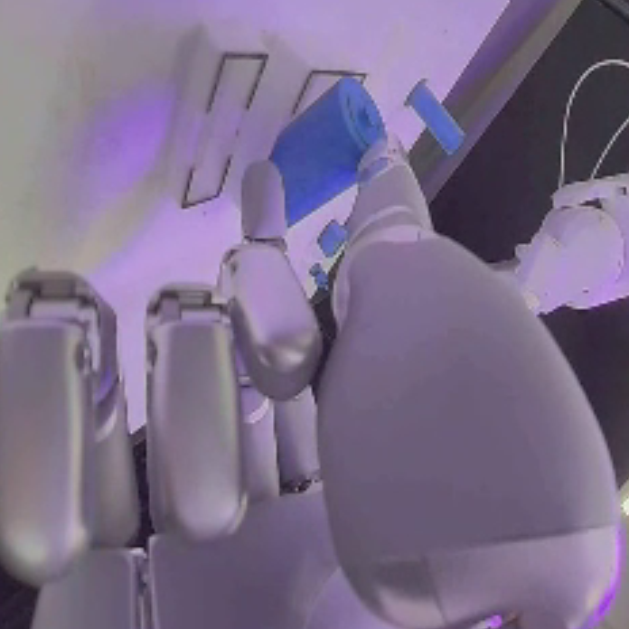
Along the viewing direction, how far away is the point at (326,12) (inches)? 4.7 inches
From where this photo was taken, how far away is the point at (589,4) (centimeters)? 43.7 centimeters
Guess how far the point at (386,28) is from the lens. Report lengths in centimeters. 15.2 centimeters
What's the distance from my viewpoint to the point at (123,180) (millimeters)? 112 millimeters
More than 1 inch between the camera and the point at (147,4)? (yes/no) Yes
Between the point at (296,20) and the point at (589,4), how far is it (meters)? 0.688 meters
